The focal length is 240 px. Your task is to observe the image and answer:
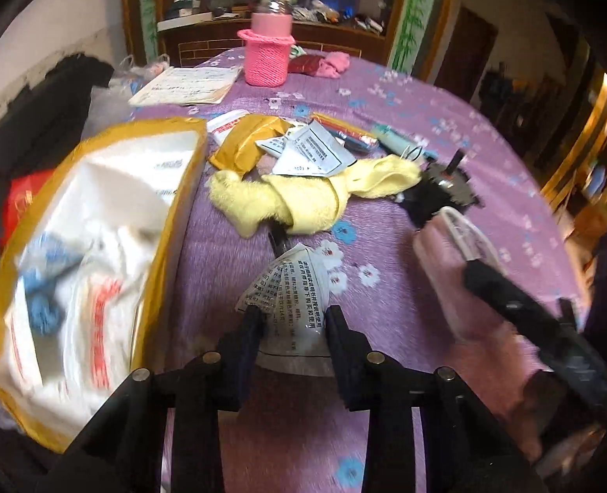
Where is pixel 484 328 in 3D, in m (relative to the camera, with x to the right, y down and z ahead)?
(0.125, 0.055, 0.124)

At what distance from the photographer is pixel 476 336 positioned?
12.9cm

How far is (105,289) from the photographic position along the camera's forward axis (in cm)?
11.5

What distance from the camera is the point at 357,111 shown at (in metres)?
0.353

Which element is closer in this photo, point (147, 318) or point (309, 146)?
point (147, 318)

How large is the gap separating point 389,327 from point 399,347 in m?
0.018

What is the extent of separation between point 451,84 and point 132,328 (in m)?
4.611

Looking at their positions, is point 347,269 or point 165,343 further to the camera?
point 347,269

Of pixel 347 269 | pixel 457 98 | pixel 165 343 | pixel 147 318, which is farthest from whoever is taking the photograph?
pixel 457 98

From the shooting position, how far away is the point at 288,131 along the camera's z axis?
0.231m

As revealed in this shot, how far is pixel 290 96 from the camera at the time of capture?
0.361m

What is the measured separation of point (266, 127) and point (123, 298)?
0.653ft

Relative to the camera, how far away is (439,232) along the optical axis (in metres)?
0.168

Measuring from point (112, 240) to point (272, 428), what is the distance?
161 millimetres

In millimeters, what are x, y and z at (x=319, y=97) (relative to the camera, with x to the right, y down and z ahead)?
(31, -266, 371)

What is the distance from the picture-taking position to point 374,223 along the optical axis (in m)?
0.225

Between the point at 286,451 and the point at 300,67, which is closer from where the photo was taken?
the point at 286,451

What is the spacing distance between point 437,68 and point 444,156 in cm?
401.1

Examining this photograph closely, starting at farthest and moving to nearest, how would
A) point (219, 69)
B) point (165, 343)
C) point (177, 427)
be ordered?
point (219, 69)
point (165, 343)
point (177, 427)

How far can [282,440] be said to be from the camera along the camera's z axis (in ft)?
0.378

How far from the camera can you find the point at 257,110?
1.005 feet

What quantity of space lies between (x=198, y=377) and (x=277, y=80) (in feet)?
1.535

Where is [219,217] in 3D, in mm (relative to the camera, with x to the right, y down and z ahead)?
(-73, -26, 203)
